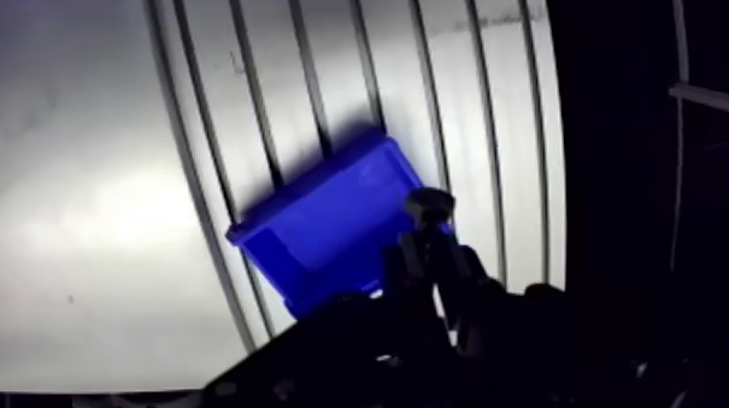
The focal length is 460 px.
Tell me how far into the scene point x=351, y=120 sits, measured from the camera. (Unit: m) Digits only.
0.402
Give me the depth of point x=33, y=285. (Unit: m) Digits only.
0.426
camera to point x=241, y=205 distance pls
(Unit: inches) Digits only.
16.6
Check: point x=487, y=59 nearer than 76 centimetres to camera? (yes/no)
Yes
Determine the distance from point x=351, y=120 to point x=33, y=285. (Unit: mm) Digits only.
405
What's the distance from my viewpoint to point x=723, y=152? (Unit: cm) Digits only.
146.3
